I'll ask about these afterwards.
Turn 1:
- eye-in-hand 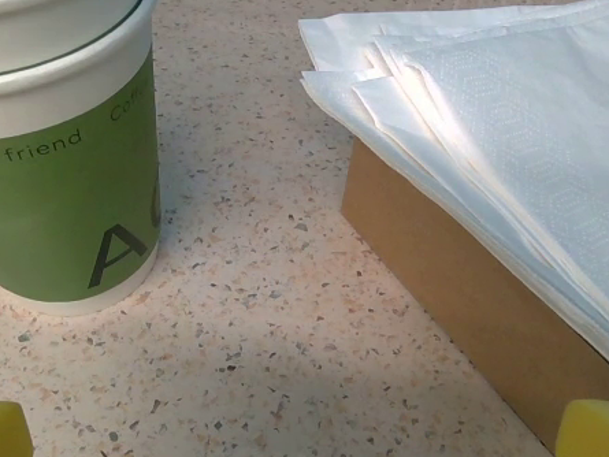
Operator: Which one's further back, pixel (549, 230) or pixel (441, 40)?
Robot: Pixel (441, 40).
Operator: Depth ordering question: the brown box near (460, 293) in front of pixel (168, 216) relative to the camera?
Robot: Yep.
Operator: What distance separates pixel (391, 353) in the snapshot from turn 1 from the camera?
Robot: 0.19 meters.
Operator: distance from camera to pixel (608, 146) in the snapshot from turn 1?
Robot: 0.19 meters.
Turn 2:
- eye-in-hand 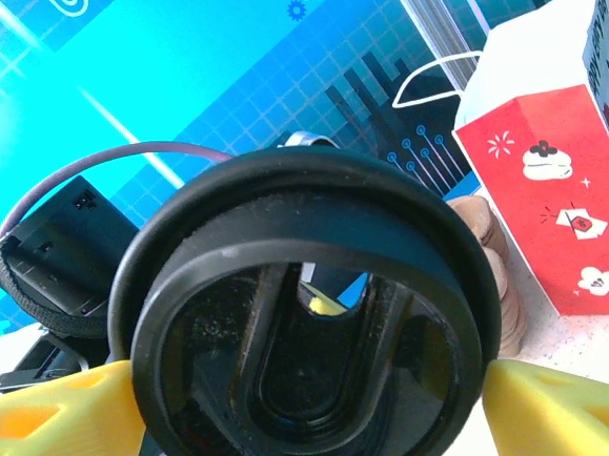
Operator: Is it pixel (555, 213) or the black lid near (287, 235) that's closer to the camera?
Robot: The black lid near (287, 235).
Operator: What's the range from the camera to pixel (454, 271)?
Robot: 0.09 meters.
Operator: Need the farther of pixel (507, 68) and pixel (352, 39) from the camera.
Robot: Pixel (352, 39).
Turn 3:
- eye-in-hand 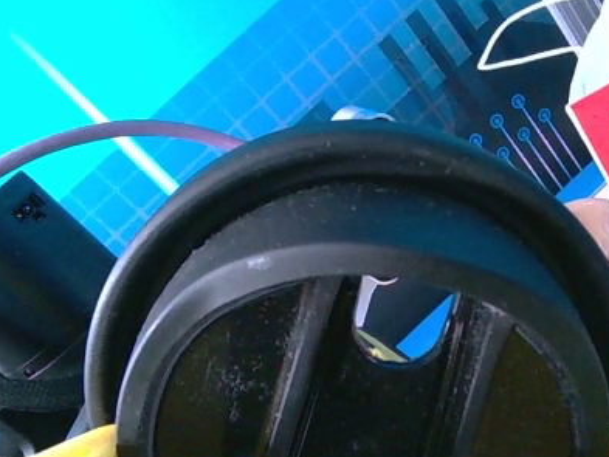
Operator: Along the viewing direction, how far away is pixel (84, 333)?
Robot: 0.21 meters.
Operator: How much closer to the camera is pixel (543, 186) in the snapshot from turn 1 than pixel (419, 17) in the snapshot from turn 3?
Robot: 0.53 meters.
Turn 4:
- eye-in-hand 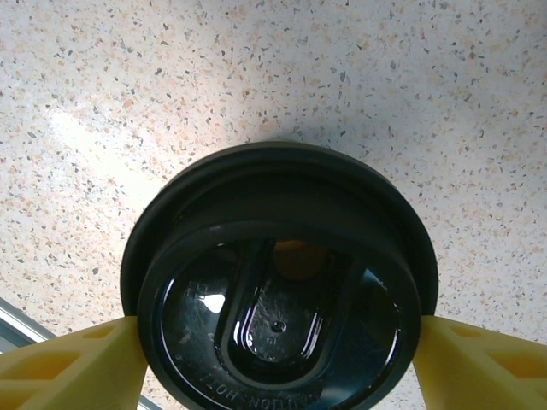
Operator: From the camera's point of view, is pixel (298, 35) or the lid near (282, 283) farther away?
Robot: Pixel (298, 35).
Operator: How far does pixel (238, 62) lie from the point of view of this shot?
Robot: 0.17 meters.
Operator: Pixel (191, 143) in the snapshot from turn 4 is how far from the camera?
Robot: 0.19 meters.
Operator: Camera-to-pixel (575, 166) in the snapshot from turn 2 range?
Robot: 0.33 meters.
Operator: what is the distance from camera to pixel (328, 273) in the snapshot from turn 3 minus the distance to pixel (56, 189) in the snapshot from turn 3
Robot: -0.59 meters.
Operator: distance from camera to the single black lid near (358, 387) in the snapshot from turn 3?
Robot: 0.08 meters.
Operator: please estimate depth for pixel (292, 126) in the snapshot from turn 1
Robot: 0.27 meters.
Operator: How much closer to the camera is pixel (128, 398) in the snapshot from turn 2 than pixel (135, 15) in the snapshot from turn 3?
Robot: 0.55 meters.
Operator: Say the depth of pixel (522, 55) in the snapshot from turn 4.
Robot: 0.17 meters.
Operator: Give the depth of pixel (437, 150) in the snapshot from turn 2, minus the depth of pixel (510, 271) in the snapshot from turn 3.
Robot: 0.70 meters.
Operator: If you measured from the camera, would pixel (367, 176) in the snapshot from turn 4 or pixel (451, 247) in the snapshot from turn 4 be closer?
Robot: Pixel (367, 176) in the snapshot from turn 4.
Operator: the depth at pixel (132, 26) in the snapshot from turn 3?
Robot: 0.64 meters.
